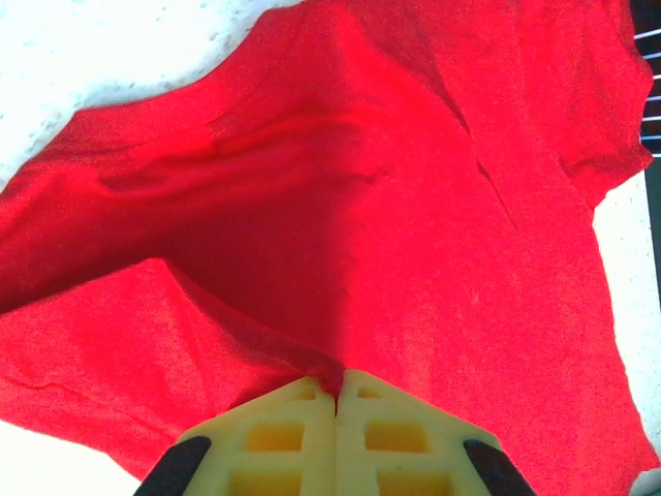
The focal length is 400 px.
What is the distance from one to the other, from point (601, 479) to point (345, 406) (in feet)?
1.729

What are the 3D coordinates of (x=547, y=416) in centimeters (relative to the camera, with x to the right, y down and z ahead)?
(20.6, 16.1, 37.8)

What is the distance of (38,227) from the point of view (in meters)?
0.171

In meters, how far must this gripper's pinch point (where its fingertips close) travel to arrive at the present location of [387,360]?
0.189

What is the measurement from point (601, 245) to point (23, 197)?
444 mm

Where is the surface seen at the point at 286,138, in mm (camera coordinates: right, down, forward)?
(-24, -59, 219)

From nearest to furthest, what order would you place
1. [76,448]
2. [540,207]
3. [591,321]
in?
[76,448]
[540,207]
[591,321]

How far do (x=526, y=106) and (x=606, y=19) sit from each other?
0.349 ft

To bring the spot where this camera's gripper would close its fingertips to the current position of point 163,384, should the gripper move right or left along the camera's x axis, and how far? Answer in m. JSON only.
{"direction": "left", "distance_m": 0.079}

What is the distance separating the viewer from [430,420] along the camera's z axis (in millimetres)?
69

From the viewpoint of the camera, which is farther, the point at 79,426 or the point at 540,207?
the point at 540,207

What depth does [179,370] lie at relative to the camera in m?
0.186

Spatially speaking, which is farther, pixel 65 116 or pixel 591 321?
pixel 591 321

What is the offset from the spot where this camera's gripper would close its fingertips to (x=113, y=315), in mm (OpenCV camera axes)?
(-96, -4, 82)

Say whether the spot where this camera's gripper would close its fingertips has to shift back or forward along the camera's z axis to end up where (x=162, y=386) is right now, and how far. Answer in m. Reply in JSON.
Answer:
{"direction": "forward", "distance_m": 0.093}

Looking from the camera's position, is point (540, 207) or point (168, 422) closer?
point (168, 422)

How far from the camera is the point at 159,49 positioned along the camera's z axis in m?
0.187

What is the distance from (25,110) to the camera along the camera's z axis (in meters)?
0.169

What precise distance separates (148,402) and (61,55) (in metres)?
0.158

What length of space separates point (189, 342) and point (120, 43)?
0.456 ft

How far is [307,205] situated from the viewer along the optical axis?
0.749 ft

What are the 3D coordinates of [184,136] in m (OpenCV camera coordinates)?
(-0.070, -0.053, 0.192)

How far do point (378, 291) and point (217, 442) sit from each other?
8.09 inches

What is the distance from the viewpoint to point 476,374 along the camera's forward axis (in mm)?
326

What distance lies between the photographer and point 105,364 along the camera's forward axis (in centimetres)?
17.6

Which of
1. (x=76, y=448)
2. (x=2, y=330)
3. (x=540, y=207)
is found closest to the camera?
(x=2, y=330)

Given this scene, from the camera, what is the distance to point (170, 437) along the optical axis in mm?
196
